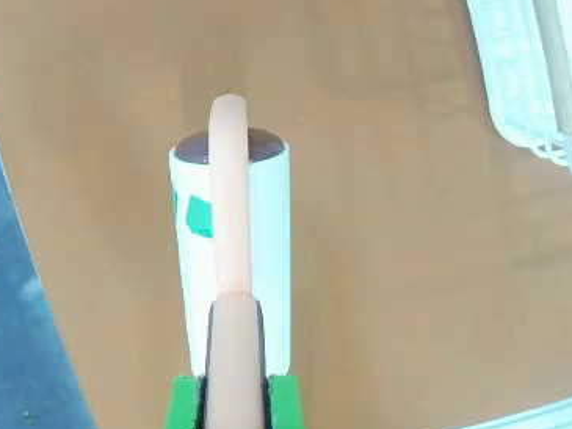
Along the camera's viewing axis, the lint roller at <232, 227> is 157 mm out.
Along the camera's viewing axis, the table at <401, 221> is 445 mm out.
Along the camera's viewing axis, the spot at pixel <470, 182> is 439 mm out.
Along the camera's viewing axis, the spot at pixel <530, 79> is 419 mm out.
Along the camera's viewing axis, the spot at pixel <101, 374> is 457 mm out.
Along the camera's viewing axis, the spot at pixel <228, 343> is 141 mm out.
